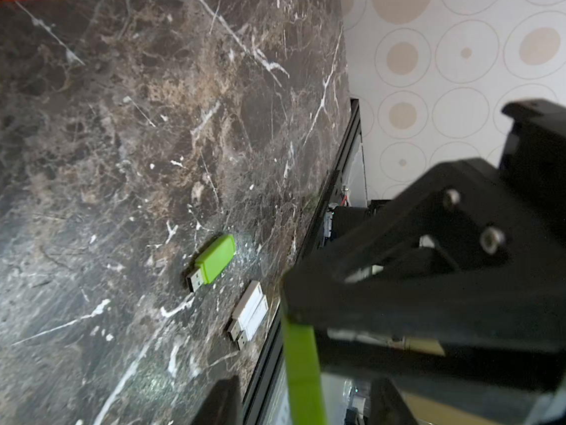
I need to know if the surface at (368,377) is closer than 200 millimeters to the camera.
yes
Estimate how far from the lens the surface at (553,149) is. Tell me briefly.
92 millimeters.
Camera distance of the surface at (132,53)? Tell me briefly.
Its depth is about 185 millimeters.
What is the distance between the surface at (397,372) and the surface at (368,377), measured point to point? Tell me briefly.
roughly 9 millimeters
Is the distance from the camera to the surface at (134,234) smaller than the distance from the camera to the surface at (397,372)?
no
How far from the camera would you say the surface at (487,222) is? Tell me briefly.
Maybe 98 millimeters.
